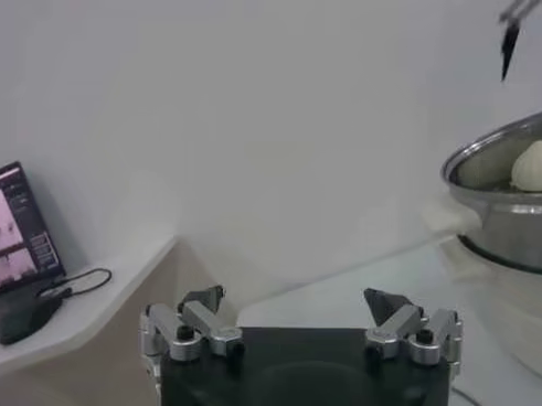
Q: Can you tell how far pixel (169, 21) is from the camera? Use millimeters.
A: 652 mm.
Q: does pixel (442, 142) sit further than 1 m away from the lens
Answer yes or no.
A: No.
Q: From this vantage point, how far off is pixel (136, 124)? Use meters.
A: 0.709 m.
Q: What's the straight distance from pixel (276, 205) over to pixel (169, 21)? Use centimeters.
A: 38.9 cm.
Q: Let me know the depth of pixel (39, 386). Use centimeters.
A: 91.7 cm.
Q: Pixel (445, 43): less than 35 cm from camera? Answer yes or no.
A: No.
